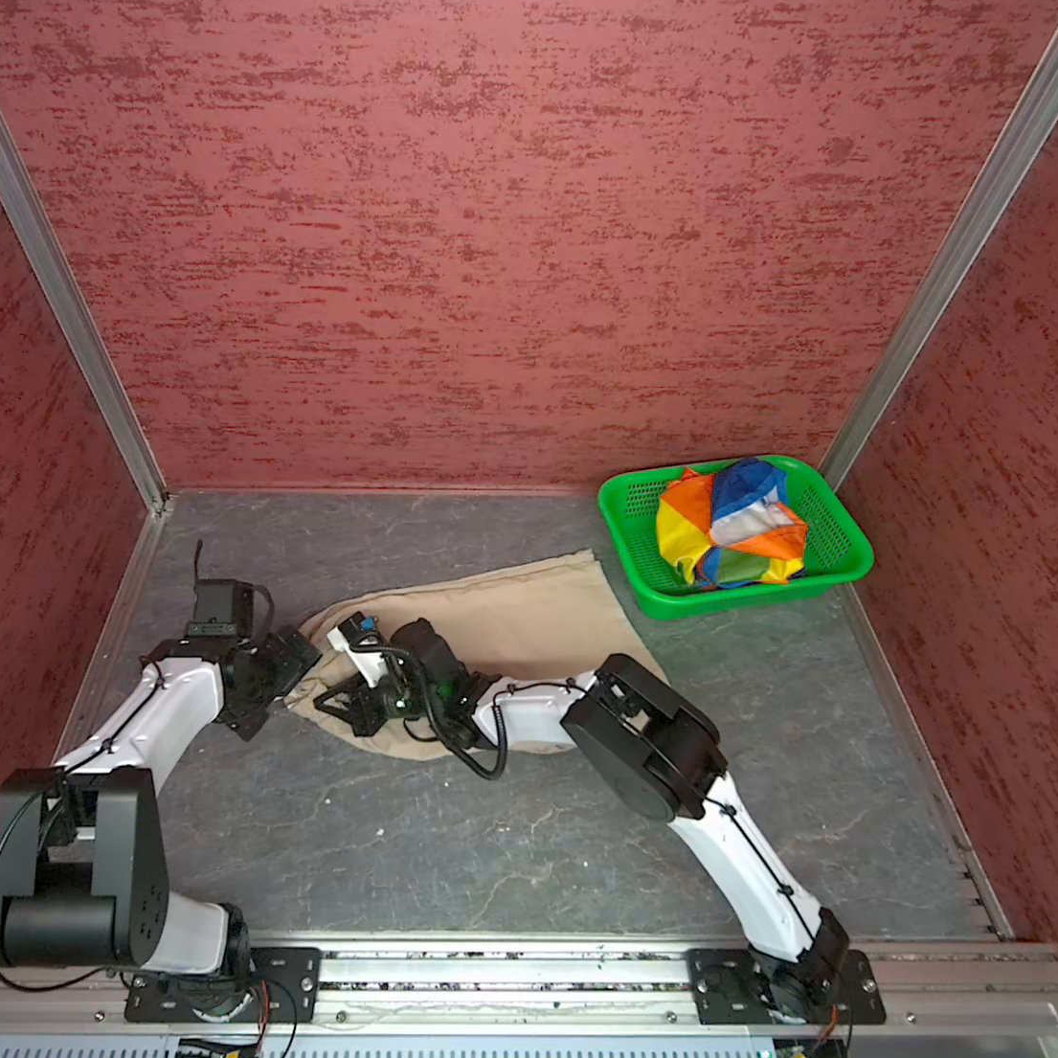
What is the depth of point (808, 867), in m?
0.843
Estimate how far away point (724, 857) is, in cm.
62.5
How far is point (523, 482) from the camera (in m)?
1.263
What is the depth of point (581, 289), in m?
0.968
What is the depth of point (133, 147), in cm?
83.3
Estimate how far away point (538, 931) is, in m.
0.801
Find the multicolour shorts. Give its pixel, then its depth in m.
(736, 525), 1.015 m
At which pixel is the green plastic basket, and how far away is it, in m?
(753, 534), 0.982 m
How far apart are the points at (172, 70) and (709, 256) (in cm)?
68.9
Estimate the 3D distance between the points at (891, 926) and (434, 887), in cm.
53.1
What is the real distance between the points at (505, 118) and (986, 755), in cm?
98.4
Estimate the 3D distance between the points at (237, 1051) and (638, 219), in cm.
106.9
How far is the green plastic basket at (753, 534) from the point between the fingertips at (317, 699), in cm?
65.0
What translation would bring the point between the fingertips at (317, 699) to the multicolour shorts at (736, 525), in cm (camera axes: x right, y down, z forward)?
59.9, -24.0, 7.7
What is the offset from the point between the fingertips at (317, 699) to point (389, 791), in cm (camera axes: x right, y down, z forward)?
10.1, 11.1, -4.2
